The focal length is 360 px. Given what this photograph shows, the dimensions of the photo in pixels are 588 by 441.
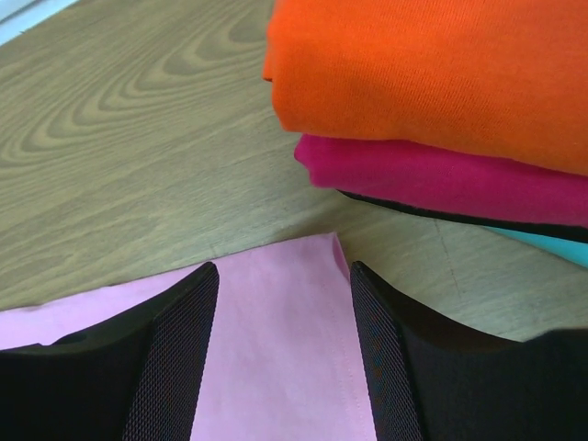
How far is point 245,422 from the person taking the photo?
20.7 centimetres

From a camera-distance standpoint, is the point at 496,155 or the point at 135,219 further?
the point at 135,219

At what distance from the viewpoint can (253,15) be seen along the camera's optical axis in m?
0.189

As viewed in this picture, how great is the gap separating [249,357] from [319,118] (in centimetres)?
15.3

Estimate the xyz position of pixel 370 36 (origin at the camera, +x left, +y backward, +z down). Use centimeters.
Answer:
(-1.7, -8.3, -4.3)

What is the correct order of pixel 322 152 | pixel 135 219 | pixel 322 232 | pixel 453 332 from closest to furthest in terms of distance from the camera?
1. pixel 453 332
2. pixel 322 152
3. pixel 322 232
4. pixel 135 219

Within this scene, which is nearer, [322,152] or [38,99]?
[322,152]

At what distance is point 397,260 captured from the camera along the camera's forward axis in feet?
0.604

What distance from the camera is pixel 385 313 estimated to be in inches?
3.54

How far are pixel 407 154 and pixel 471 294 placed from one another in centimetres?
10.0

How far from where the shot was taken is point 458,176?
115 mm

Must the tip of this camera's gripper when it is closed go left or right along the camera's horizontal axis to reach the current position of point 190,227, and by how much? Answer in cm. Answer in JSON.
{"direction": "left", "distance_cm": 5.4}

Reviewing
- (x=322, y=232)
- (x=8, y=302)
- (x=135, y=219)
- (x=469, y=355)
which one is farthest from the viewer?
(x=8, y=302)

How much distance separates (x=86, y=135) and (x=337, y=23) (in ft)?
0.615

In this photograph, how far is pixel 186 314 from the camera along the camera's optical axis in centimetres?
10.6

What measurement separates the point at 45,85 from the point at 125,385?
0.221 metres

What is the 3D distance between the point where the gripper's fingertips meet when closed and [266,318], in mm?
62

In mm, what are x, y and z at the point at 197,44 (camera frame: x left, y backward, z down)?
(54, -196, -98)

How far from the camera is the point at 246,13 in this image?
19.0 centimetres

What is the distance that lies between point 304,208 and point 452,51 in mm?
120

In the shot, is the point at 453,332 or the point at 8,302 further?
the point at 8,302

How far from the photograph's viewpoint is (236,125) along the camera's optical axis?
0.641 feet

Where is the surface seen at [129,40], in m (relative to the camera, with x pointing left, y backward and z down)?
(0.096, -0.204, -0.104)

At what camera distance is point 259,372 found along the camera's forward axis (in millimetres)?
203

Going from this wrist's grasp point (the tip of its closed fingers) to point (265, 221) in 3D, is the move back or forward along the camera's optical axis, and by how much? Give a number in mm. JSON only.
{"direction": "forward", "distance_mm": 47}

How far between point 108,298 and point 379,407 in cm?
18.3

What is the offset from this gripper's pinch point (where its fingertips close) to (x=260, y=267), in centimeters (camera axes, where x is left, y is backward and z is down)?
(1.4, -4.9, 0.5)
